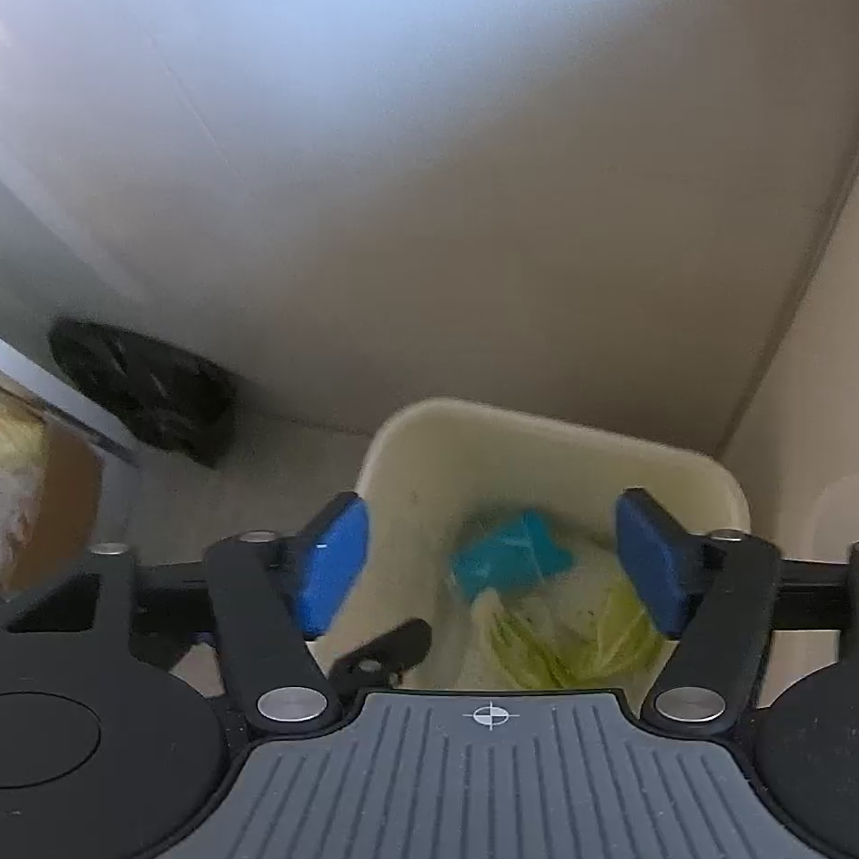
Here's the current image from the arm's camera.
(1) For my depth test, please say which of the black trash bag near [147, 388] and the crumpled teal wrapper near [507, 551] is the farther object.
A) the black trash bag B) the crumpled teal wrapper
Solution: A
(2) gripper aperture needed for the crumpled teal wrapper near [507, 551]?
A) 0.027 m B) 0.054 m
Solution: B
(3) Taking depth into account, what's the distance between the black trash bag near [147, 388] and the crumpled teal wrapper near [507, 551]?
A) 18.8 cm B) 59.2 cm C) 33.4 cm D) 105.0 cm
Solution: B
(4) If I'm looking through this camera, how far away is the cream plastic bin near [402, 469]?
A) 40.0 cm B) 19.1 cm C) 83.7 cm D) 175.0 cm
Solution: A
